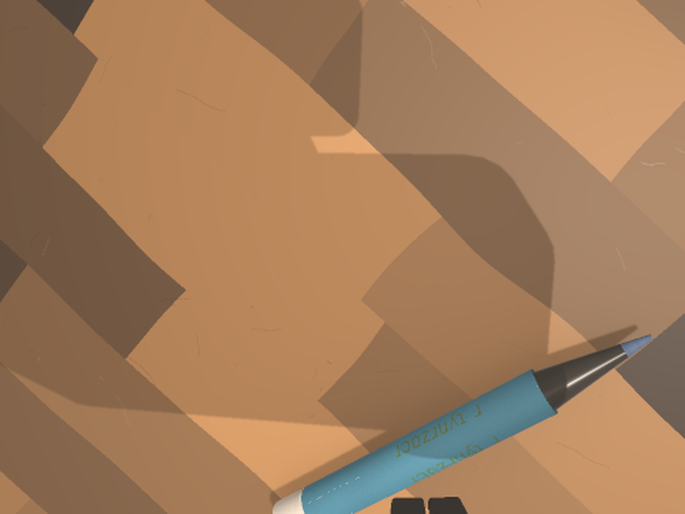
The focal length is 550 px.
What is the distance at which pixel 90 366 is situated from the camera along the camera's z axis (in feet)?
0.65

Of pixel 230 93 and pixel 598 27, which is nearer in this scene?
pixel 598 27

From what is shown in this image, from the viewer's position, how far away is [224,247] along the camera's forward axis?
17.8cm

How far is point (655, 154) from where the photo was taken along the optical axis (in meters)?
0.14

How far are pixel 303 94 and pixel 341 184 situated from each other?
0.03m

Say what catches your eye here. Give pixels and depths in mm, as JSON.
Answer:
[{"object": "marker", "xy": [455, 434], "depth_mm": 157}]

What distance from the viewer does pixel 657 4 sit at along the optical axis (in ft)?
0.45

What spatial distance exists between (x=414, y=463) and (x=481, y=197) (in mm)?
80

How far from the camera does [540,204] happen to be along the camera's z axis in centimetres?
15.2

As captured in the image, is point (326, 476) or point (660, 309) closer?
point (660, 309)

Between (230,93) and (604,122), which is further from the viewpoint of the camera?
(230,93)

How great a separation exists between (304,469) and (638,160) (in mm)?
141

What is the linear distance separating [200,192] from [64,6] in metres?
0.07

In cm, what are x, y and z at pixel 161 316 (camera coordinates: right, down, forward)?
(-6.0, 2.0, 18.8)

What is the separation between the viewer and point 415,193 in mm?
160

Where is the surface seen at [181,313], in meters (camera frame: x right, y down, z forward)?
(-0.053, 0.019, 0.186)

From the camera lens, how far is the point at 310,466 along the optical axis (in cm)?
18.6

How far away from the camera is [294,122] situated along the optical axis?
0.540ft
